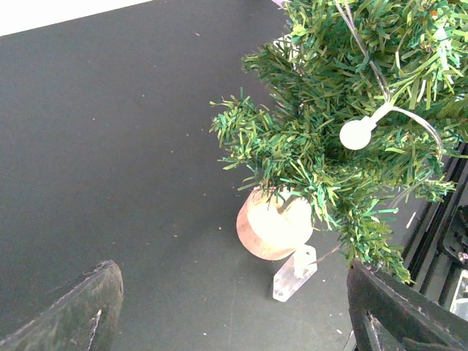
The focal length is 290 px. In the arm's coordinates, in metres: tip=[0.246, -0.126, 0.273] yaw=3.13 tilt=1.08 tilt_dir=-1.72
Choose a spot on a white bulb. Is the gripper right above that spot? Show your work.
White bulb: pixel (356, 131)
Going straight down, the gripper lands at: (178, 346)
Error right in the picture ≈ 0.063 m
Error up in the picture ≈ 0.080 m
Picture right, in the arm's axes = (cos(yaw), sin(yaw)) = (cos(3.13), sin(3.13)) = (-1.000, 0.012)
Picture up, in the arm's axes = (-sin(yaw), cos(yaw)) = (-0.012, -1.000)
Move = error right × picture right + error up × picture up = 0.063 × (-1.000, 0.012) + 0.080 × (-0.012, -1.000) = (-0.064, -0.079) m
Target = tip + move = (0.246, -0.126) + (-0.064, -0.079) = (0.182, -0.205) m
Length of the move = √((-0.064)² + (-0.079)²) = 0.102 m
Lined up (within 0.02 m)? 0.102 ≥ 0.02, so no
